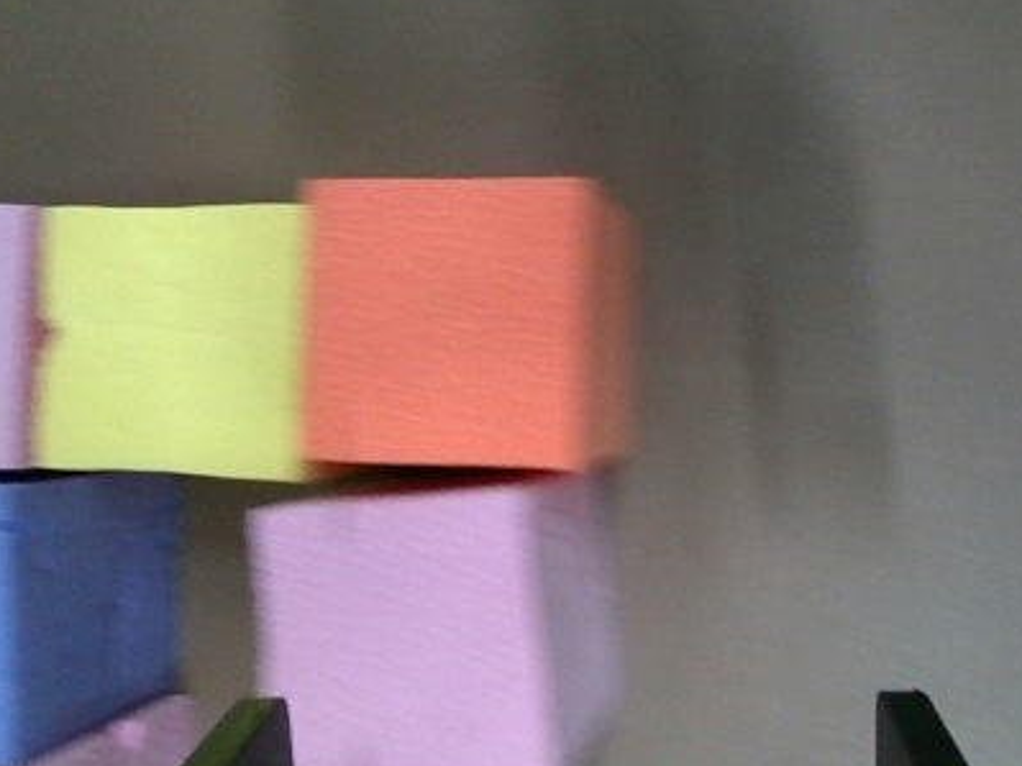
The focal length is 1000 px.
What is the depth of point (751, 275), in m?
0.25
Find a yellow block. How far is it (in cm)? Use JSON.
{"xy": [170, 342], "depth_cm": 21.3}
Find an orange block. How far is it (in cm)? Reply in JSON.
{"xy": [462, 324], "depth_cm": 20.3}
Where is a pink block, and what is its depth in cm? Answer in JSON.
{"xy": [423, 631], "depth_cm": 19.1}
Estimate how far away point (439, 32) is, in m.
0.27
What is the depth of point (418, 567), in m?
0.19
